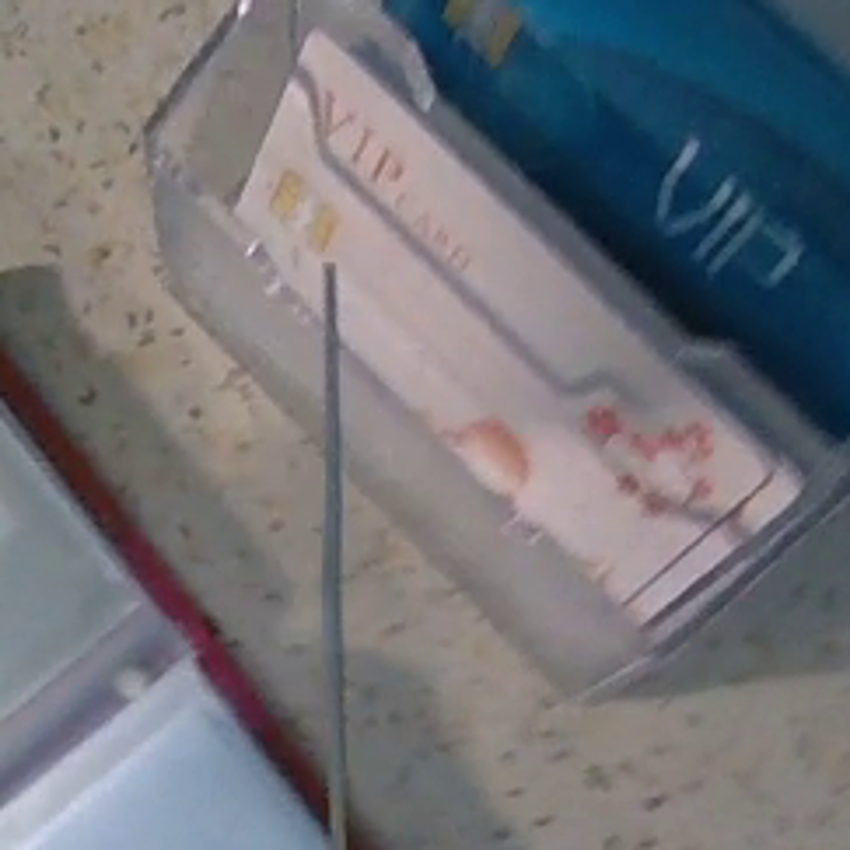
The actual length of the pale credit card at (466, 309) is close to 0.088 m.
The blue card at (589, 33) lies at a distance from the pale credit card at (466, 309) of about 0.038 m.
